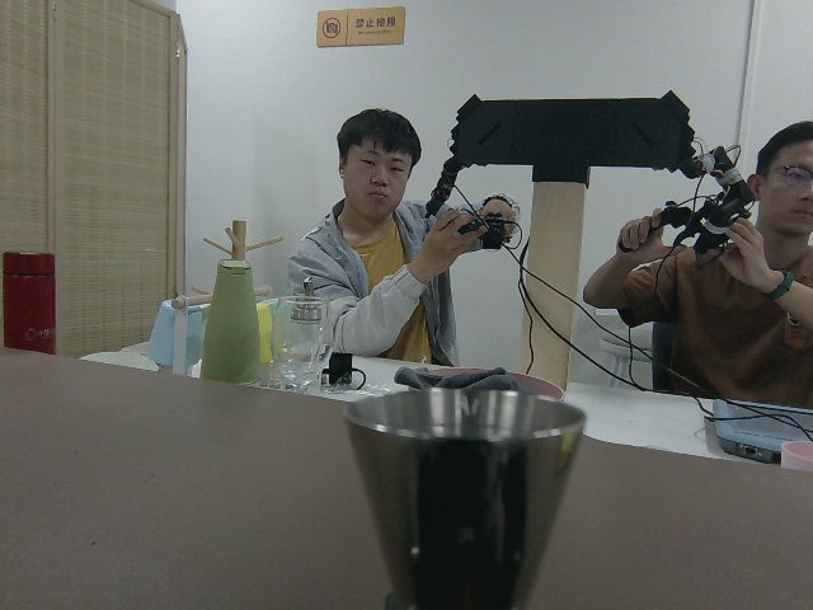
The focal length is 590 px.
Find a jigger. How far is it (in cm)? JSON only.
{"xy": [464, 470], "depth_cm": 22.1}
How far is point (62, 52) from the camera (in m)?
1.548
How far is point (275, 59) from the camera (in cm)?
266.4
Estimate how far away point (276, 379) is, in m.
0.734
